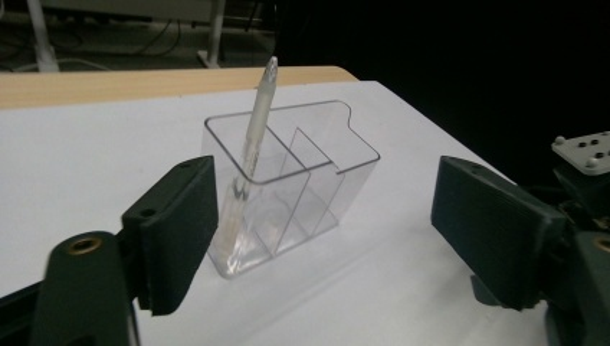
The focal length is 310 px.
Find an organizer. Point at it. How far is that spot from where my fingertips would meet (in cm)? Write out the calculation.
Where the fingertips would meet: at (333, 191), depth ~ 11.2 cm
Organizer: at (285, 179), depth ~ 18.0 cm
Ahead = object depth - fingertip depth = 18.0 - 11.2 = 6.8 cm
Right of the fingertips ~ -2.1 cm
Down from the fingertips ~ -0.3 cm
Total distance = sqrt(ahead**2 + right**2 + down**2) = sqrt(6.8**2 + (-2.1)**2 + (-0.3)**2) = 7.1 cm
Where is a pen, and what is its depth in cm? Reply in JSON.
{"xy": [238, 189], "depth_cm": 17.7}
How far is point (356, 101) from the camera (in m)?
0.522
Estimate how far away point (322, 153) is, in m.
0.272
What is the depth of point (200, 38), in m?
2.001
